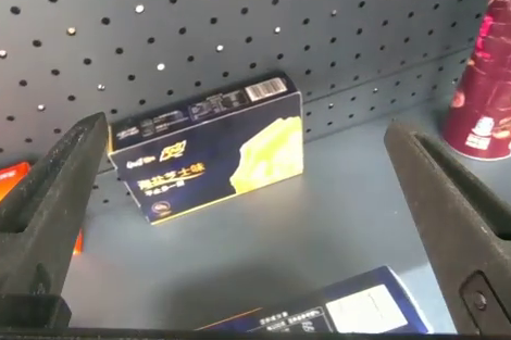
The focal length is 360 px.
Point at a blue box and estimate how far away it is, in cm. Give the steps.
Location: (210, 148)
Opposite edges: (119, 178), (301, 119)
Span in pixels = √((301 - 119)² + (178 - 119)²) = 191 px
True span ≈ 17.0 cm
Depth = focal length × true span / span in pixels = 360 × 17.0 / 191 = 32.0 cm
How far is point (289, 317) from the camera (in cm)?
17.5
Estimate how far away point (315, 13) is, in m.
0.32
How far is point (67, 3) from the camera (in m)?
0.26
